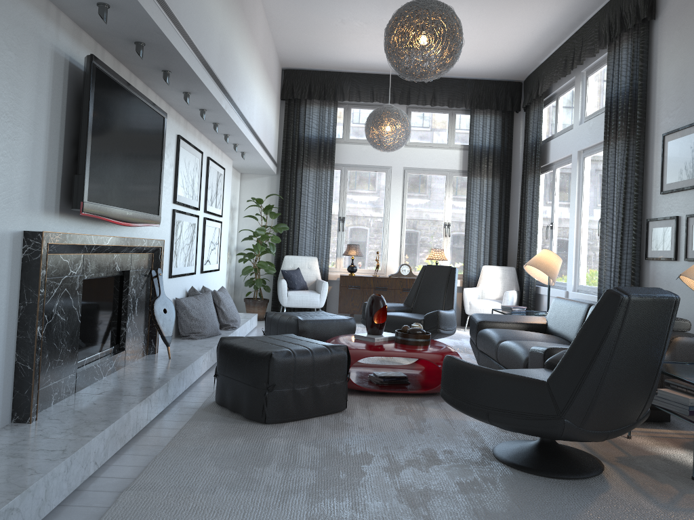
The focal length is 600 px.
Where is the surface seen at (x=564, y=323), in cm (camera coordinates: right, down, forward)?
(164, 66, 451)

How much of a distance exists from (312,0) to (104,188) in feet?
11.9

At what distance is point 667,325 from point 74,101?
9.02 feet

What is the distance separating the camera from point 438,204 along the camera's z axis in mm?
8106

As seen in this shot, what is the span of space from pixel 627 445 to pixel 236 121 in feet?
11.6

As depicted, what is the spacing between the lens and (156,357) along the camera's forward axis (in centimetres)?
389

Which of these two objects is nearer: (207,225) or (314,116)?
(207,225)

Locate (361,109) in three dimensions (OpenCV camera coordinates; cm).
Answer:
(20, -171, 811)

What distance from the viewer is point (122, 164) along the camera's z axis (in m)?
3.12

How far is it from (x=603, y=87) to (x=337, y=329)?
3592mm

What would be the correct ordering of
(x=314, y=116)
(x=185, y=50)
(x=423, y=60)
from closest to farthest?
(x=185, y=50) < (x=423, y=60) < (x=314, y=116)

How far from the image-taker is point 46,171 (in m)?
2.57

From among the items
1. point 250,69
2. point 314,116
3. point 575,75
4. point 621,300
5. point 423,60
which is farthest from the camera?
point 314,116

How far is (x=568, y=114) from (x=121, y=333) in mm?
5379

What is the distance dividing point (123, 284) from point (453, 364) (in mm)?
2024

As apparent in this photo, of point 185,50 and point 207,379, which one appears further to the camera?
point 207,379

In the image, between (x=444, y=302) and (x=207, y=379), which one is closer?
(x=207, y=379)

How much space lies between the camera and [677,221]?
172 inches

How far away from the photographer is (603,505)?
7.33 feet

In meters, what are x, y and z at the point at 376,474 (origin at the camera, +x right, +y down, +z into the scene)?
(0.12, 0.97, 2.43)

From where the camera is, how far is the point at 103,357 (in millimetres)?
3324

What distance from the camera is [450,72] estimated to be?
7824mm

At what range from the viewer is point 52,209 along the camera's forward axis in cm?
264
